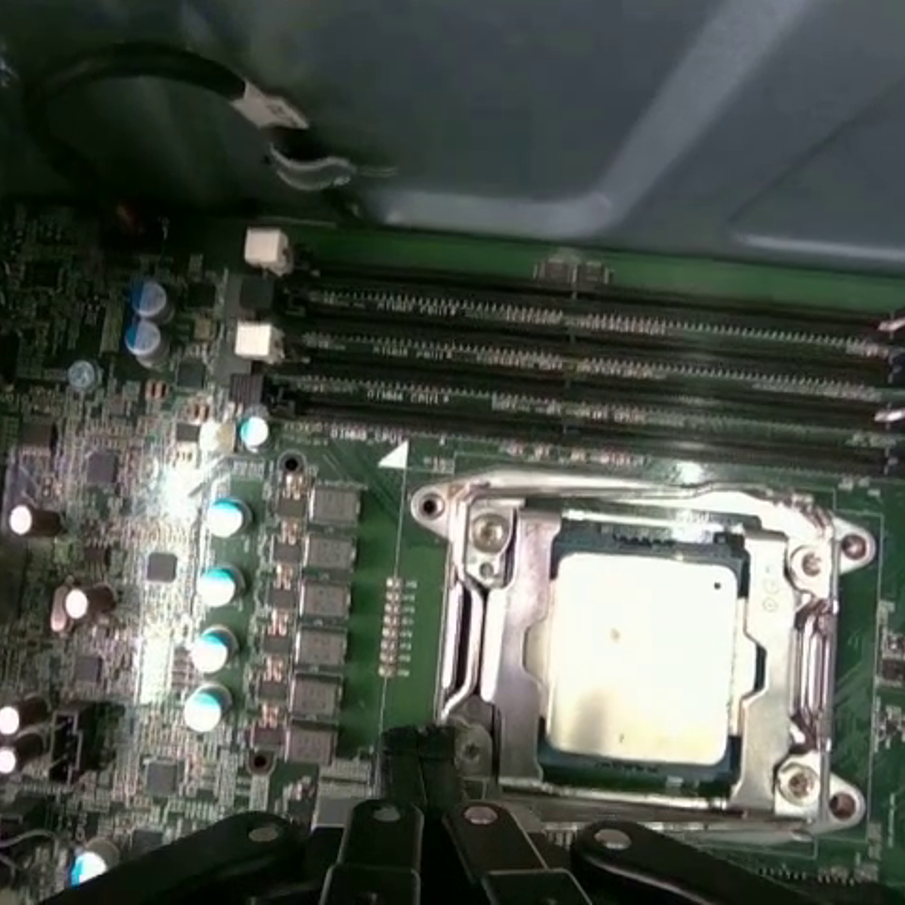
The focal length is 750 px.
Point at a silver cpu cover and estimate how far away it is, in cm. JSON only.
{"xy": [641, 630], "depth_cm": 15.7}
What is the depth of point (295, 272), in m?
0.163
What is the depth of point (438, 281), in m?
0.170
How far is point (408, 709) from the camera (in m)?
0.165
